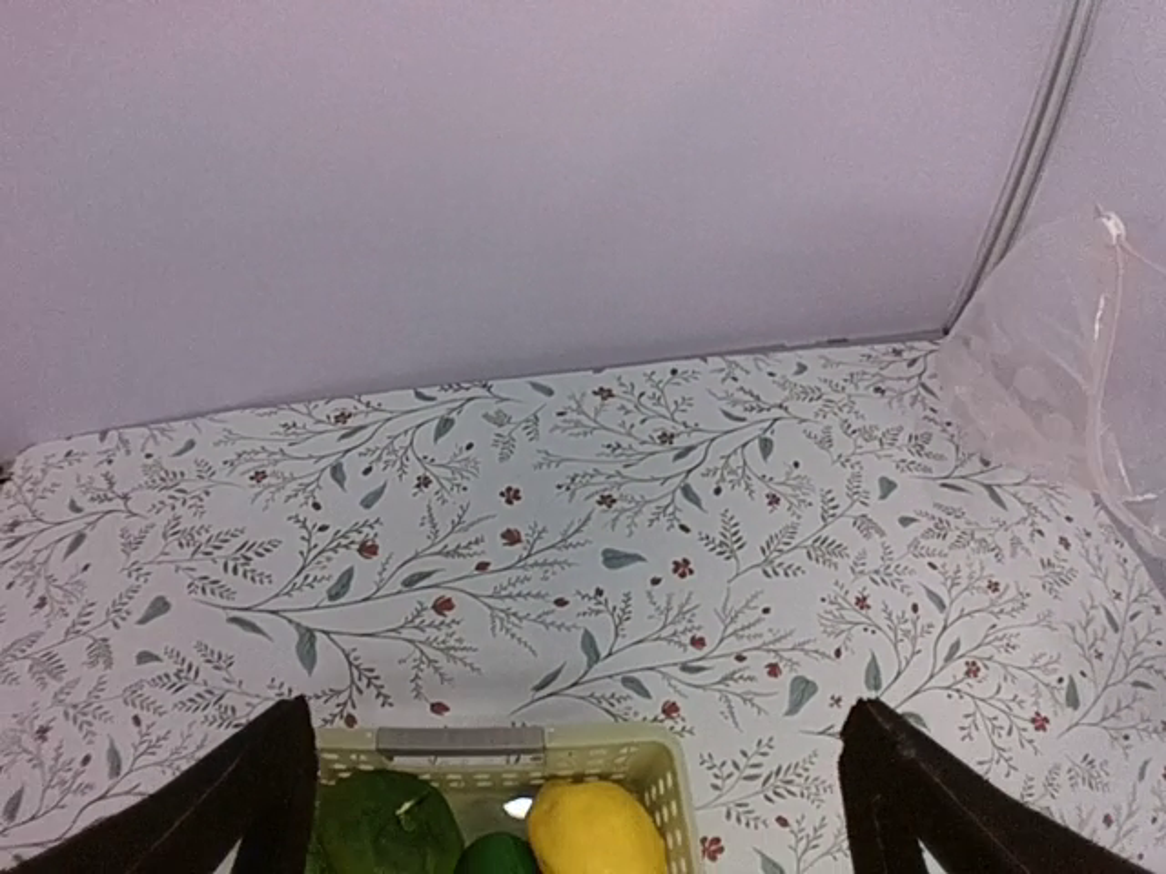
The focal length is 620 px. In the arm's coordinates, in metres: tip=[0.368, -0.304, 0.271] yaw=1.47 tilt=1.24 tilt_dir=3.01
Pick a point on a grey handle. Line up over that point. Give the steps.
Grey handle: pixel (394, 741)
Spot straight below the gripper: (537, 863)
Offset right in the picture ~ -0.069 m
Offset up in the picture ~ 0.050 m
Picture right, in the arm's axes = (cos(yaw), sin(yaw)) = (cos(1.47), sin(1.47)) = (0.101, 0.995)
Picture up, in the arm's axes = (-sin(yaw), cos(yaw)) = (-0.995, 0.101)
Move = offset right * picture right + offset up * picture up = -0.069 * (0.101, 0.995) + 0.050 * (-0.995, 0.101) = (-0.057, -0.064) m
New position = tip + move = (0.368, -0.304) + (-0.057, -0.064) = (0.311, -0.368) m
Distance to move = sqrt((-0.057)**2 + (-0.064)**2) = 0.086 m
Lined up already (within 0.02 m)? 0.086 >= 0.02, so no
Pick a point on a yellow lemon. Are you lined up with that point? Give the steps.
Yellow lemon: pixel (585, 827)
Spot straight below the gripper: (537, 863)
Offset right in the picture ~ 0.022 m
Offset up in the picture ~ 0.017 m
Picture right, in the arm's axes = (cos(yaw), sin(yaw)) = (cos(1.47), sin(1.47)) = (0.101, 0.995)
Picture up, in the arm's axes = (-sin(yaw), cos(yaw)) = (-0.995, 0.101)
Move = offset right * picture right + offset up * picture up = 0.022 * (0.101, 0.995) + 0.017 * (-0.995, 0.101) = (-0.015, 0.024) m
New position = tip + move = (0.368, -0.304) + (-0.015, 0.024) = (0.353, -0.280) m
Distance to move = sqrt((-0.015)**2 + 0.024**2) = 0.028 m
Lined up (within 0.02 m)? 0.028 >= 0.02, so no
